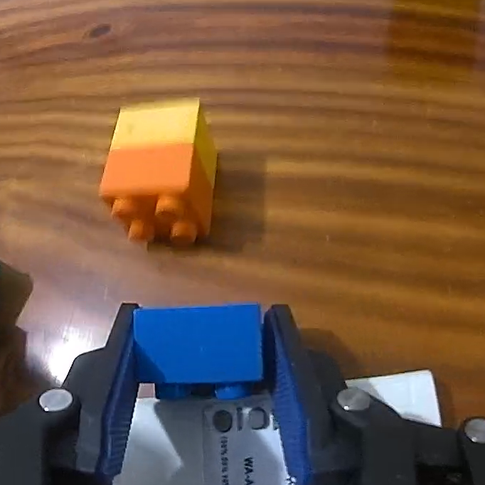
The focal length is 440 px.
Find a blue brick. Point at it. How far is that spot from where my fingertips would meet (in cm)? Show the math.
Where the fingertips would meet: at (206, 327), depth ≈ 12.9 cm
Blue brick: at (212, 344), depth ≈ 10.1 cm
Ahead = object depth - fingertip depth = 10.1 - 12.9 = -2.8 cm
Right of the fingertips ≈ 0.1 cm
Down from the fingertips ≈ -0.4 cm
Distance = √(ahead² + right² + down²) = √((-2.8)² + 0.1² + (-0.4)²) = 2.8 cm
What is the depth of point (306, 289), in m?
0.14
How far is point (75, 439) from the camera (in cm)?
7.0
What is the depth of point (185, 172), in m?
0.14
